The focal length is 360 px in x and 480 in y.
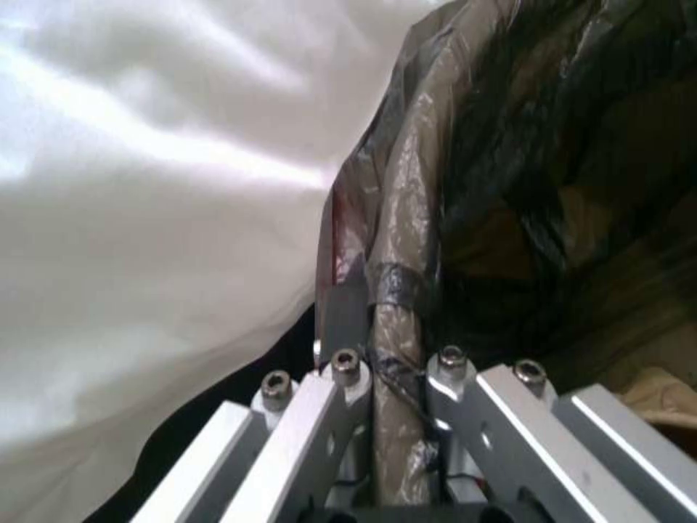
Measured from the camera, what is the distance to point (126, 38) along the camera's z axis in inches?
7.20

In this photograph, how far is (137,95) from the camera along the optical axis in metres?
0.19

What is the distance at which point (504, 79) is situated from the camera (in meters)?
0.14

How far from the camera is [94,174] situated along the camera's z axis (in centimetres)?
18.3

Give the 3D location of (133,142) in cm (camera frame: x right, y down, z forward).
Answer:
(-11.5, -5.0, 19.0)

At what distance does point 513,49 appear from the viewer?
0.14 metres

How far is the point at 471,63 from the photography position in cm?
12.2

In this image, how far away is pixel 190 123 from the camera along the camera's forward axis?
0.20 m

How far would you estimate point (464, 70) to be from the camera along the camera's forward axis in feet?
0.40

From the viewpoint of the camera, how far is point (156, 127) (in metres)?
0.20

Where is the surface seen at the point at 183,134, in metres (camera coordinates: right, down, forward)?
(-0.094, -0.056, 0.203)
